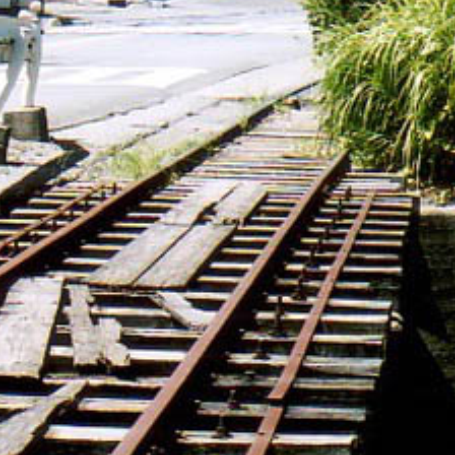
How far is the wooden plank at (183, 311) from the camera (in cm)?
918.8
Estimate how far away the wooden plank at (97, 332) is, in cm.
851.6
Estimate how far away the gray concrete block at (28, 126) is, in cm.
1564.1
